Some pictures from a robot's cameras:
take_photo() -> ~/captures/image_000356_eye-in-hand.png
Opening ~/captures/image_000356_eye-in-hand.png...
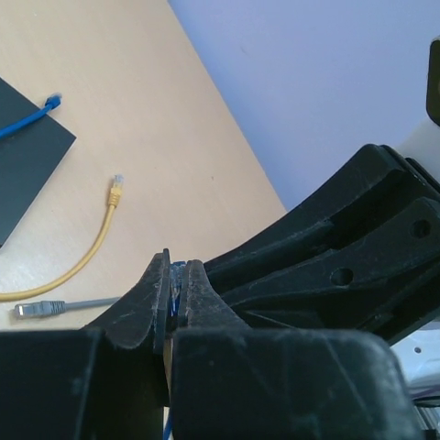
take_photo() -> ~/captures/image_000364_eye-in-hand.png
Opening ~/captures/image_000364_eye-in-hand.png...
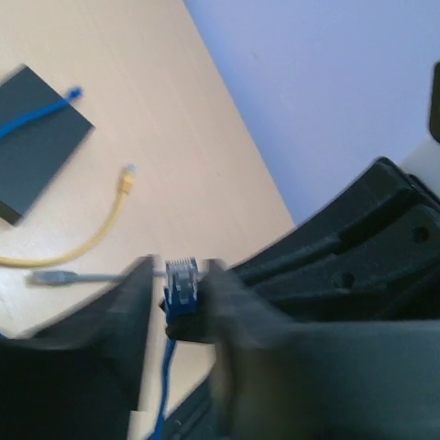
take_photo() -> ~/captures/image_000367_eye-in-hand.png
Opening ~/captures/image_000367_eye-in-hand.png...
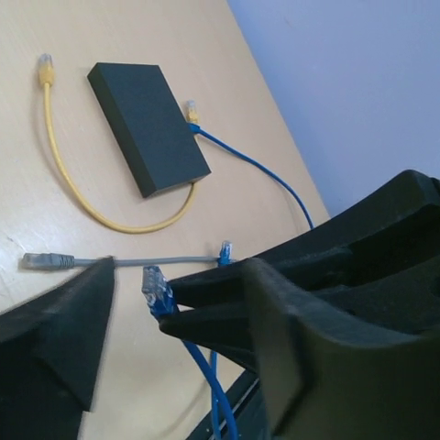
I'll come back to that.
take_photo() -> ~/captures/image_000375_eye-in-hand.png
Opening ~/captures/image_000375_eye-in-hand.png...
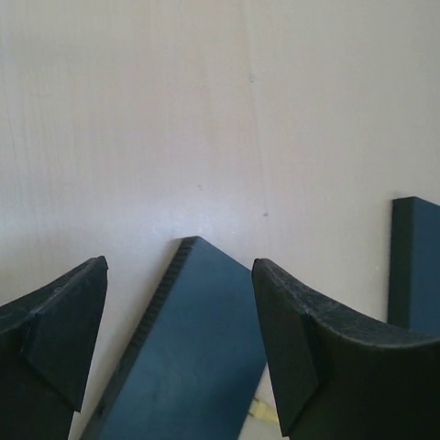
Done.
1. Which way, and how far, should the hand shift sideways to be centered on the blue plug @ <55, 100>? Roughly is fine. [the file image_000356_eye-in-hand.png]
left by 154 mm
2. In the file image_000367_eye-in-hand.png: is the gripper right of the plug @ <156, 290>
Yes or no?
yes
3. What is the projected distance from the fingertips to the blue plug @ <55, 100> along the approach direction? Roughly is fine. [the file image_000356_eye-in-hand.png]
291 mm
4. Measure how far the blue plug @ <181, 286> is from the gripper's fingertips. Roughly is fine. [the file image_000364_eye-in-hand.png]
9 mm
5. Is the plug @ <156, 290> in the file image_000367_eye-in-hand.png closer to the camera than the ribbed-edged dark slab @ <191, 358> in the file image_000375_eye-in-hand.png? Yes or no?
yes
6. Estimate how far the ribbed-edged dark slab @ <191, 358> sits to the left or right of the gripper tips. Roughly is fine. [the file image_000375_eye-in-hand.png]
right by 4 mm
